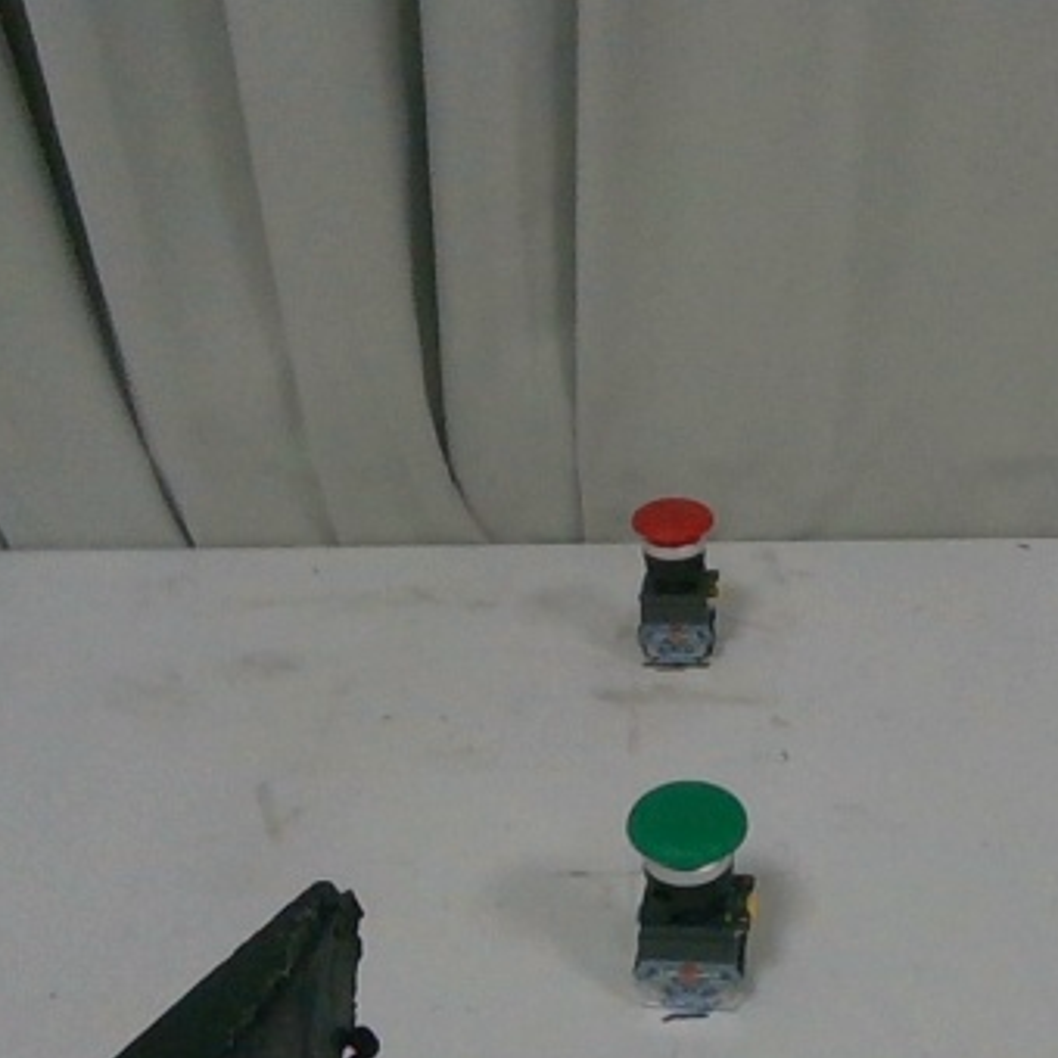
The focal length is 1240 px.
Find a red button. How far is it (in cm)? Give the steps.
Location: (670, 524)
Endpoints: (633, 522), (714, 522)
Size in pixels = 714 - 633 = 81 px
Real size ≈ 3.7 cm
Depth = focal length * real size / size in pixels = 1240 * 3.7 / 81 = 56.6 cm
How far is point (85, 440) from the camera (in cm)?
66.1
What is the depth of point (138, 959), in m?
0.442
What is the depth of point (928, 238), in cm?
58.9
